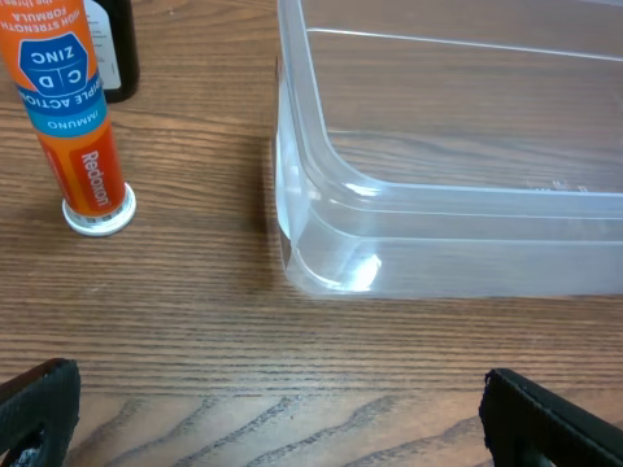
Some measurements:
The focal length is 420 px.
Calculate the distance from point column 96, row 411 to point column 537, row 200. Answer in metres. It comes to 0.18m.
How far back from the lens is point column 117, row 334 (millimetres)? 177mm or so.
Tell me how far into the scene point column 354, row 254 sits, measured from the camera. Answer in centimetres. 17cm from the camera.
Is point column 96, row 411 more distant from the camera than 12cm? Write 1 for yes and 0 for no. 1
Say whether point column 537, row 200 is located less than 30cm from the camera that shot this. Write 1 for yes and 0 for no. 1
